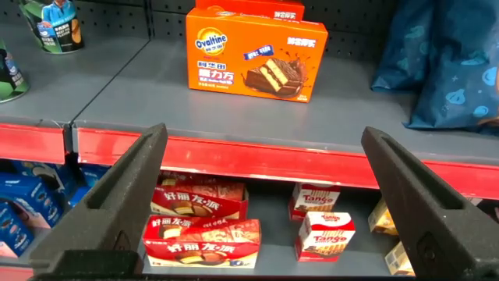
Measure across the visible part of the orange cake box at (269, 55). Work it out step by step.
Actual size ≈ 17.6 cm
Edges: (187, 46), (319, 62)
Apparent size = √((319 − 187)² + (62 − 46)²) = 133 px
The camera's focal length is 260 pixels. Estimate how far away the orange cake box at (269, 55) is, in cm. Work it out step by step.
Depth = focal length × actual size / apparent size = 260 × 17.6 / 133 = 34.4 cm
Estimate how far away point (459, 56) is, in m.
0.307
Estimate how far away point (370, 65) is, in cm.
50.2
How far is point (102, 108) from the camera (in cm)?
30.0
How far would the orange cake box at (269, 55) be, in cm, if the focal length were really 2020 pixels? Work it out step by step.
Depth = focal length × actual size / apparent size = 2020 × 17.6 / 133 = 267.3 cm
